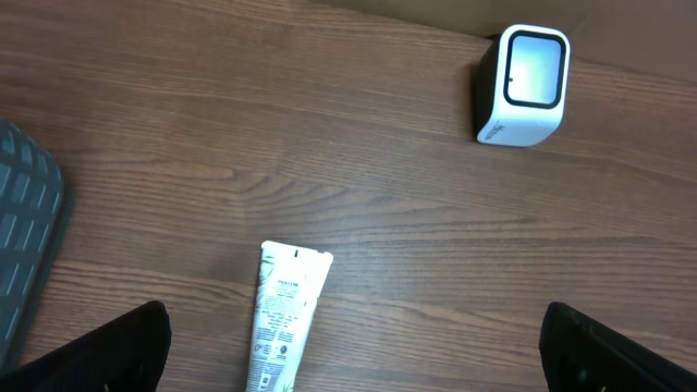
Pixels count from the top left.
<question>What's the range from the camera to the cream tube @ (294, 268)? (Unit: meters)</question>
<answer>approximately 0.369 meters</answer>
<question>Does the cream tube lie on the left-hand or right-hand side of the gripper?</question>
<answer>left</answer>
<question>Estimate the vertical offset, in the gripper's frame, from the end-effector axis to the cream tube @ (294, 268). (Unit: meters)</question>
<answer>down by 0.157 meters</answer>
